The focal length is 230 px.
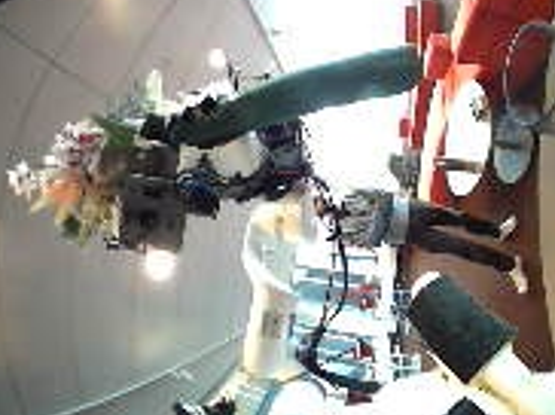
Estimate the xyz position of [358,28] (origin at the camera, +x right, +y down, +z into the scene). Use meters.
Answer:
(1.297, -3.176, 3.258)

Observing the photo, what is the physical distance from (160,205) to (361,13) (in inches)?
182.01

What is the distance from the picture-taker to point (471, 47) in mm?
919

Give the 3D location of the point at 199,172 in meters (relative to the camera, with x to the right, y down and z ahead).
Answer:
(-0.076, -0.034, 0.221)

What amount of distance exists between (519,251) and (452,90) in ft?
4.95

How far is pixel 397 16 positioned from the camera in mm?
2891

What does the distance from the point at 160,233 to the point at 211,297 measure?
2.73 m

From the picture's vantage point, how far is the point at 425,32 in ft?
8.79

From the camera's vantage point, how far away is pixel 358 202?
158.2cm

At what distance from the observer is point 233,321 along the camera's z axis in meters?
3.06

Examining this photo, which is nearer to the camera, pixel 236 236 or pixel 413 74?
pixel 413 74

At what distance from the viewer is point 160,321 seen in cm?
191.6

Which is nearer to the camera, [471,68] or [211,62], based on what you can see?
[471,68]

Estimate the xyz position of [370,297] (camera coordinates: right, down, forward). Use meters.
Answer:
(1.887, 1.880, 4.303)

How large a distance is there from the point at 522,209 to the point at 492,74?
3.186ft

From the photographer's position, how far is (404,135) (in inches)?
159.99

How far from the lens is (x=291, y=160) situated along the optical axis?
30.7 cm

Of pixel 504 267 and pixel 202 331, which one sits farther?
pixel 202 331

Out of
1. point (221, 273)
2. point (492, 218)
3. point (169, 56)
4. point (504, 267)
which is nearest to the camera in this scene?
point (504, 267)

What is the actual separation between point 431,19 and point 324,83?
448.1 centimetres

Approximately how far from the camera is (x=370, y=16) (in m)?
3.04

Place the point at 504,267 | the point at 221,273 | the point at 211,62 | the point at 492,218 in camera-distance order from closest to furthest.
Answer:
1. the point at 504,267
2. the point at 492,218
3. the point at 211,62
4. the point at 221,273

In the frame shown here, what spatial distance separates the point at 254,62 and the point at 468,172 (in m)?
2.99
